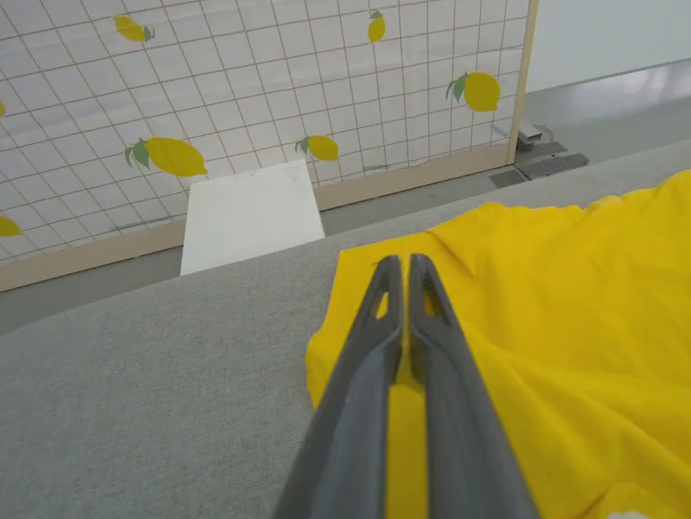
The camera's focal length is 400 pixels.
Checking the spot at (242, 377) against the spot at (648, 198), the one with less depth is the spot at (242, 377).
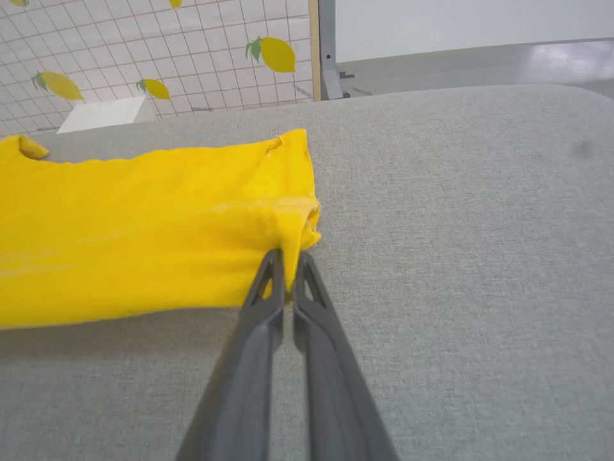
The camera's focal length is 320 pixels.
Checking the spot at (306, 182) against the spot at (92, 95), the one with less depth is the spot at (306, 182).
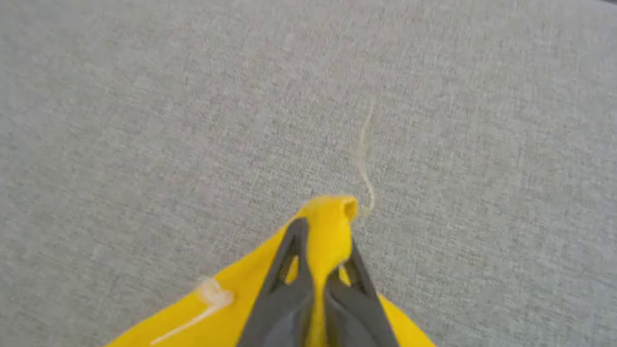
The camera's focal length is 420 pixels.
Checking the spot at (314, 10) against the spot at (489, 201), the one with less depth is the spot at (489, 201).
